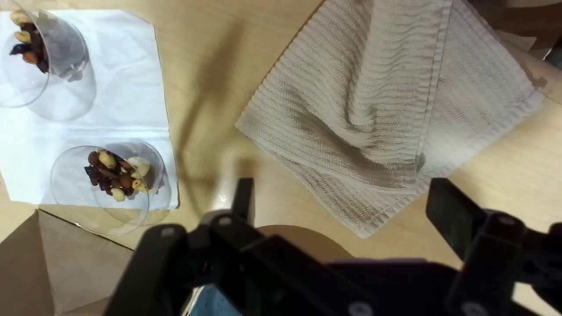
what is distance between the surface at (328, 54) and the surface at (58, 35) ~0.220 m.
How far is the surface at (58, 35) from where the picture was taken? ~0.262 m.
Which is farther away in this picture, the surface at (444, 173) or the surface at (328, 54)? The surface at (444, 173).
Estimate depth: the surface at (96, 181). ~0.313 m.
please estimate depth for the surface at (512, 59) ~0.271 m.
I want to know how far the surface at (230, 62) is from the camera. ~0.300 m.
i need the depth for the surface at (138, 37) ~0.301 m.
